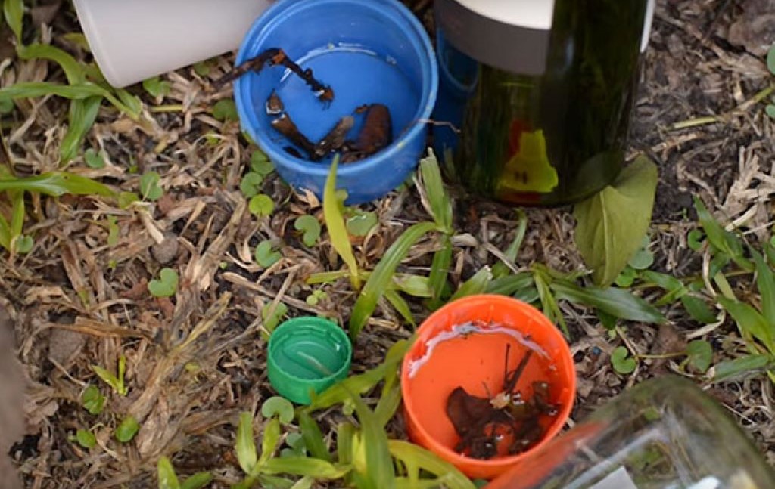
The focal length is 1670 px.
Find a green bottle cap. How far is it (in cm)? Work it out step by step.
Position in the image: (308, 357)
Endpoints: (275, 388), (340, 327)
Apparent span = sqrt((340 - 275)^2 + (388 - 327)^2) = 89 px
True span ≈ 3.1 cm
Depth = focal length * true span / apparent span = 1670 * 3.1 / 89 = 58.2 cm
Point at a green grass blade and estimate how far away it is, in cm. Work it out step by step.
Position in the image: (339, 225)
Endpoints: (334, 157), (356, 289)
Apparent span = sqrt((356 - 334)^2 + (289 - 157)^2) = 134 px
True span ≈ 4.6 cm
Depth = focal length * true span / apparent span = 1670 * 4.6 / 134 = 57.3 cm
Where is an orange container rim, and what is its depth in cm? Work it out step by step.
Position in the image: (444, 325)
Endpoints: (475, 475), (493, 294)
Apparent span = sqrt((493 - 475)^2 + (475 - 294)^2) = 182 px
True span ≈ 6.1 cm
Depth = focal length * true span / apparent span = 1670 * 6.1 / 182 = 56.0 cm
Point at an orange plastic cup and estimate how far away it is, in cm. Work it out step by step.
Position in the image: (481, 370)
Endpoints: (407, 423), (552, 324)
Apparent span = sqrt((552 - 407)^2 + (423 - 324)^2) = 176 px
True span ≈ 6.1 cm
Depth = focal length * true span / apparent span = 1670 * 6.1 / 176 = 57.9 cm
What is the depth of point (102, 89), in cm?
62.4
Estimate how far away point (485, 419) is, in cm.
56.7
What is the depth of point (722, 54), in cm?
63.1
